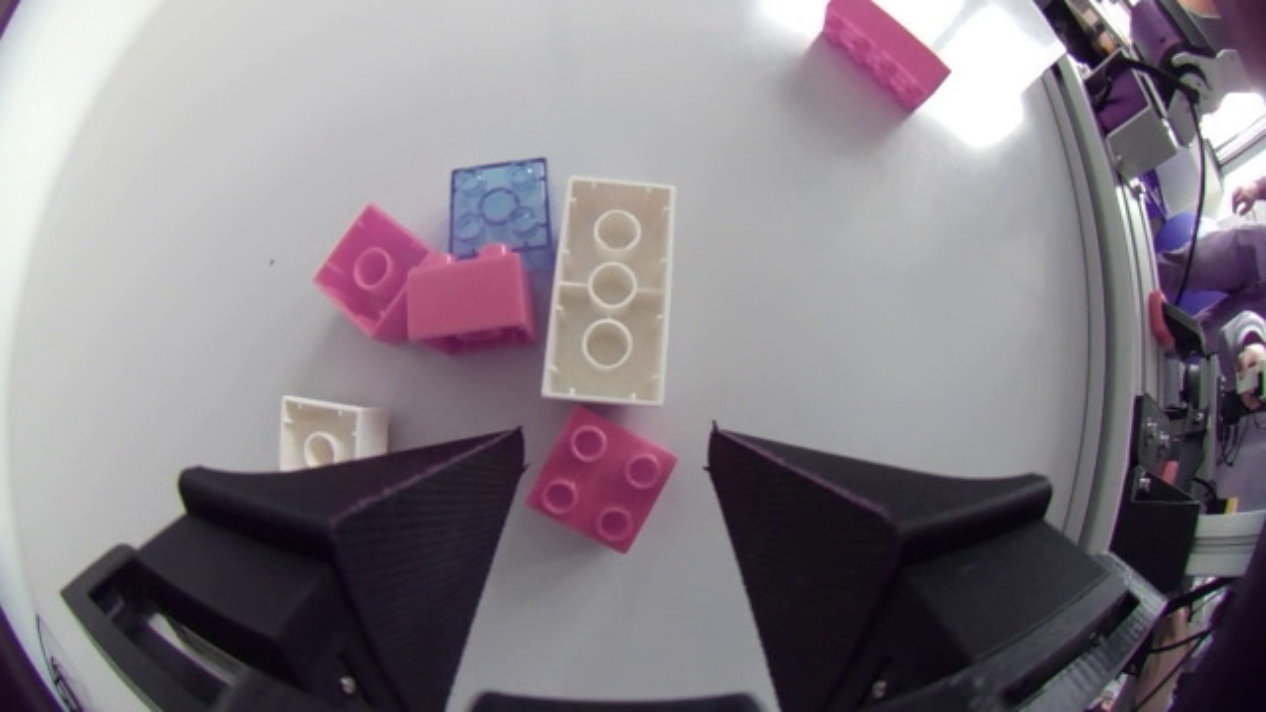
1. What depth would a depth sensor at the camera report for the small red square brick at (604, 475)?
113 millimetres.
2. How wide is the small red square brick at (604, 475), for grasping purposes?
30 millimetres.
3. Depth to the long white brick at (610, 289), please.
124 millimetres.
